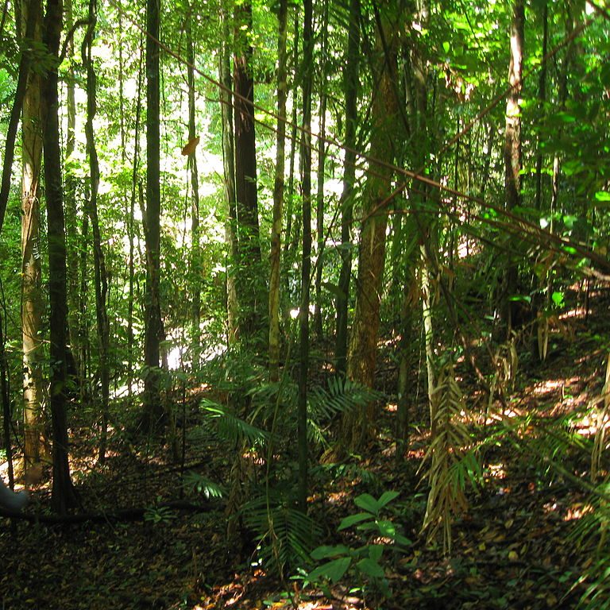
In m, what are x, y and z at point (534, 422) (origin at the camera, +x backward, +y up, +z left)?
(-2.21, -0.44, -0.86)

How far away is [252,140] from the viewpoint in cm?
1024

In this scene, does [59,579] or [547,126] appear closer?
[547,126]

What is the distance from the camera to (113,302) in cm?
1092

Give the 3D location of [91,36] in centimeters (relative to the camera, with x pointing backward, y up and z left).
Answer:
(-772, 353, 281)

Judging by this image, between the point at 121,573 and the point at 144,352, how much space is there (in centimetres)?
363

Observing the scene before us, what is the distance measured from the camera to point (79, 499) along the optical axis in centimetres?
645

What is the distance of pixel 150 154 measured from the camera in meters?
8.17

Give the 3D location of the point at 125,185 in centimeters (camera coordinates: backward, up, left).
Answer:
(-1066, 217, 327)

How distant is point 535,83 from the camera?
26.8 feet

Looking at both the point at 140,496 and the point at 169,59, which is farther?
the point at 169,59

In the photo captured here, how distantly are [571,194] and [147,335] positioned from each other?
5.61 m

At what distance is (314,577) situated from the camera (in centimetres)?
251

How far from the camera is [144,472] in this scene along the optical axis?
7.29 m

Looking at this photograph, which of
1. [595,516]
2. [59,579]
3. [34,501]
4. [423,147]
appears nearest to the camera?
[595,516]

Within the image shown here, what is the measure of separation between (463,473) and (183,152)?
1.57 meters

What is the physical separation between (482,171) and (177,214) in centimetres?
758

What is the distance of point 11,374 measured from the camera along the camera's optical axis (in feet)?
23.8

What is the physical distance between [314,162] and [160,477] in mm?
9032

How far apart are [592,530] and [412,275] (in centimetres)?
177

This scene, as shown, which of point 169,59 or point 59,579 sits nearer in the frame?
point 59,579

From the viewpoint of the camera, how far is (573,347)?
248 inches

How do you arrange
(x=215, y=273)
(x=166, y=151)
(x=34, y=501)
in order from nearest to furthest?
(x=34, y=501) → (x=215, y=273) → (x=166, y=151)
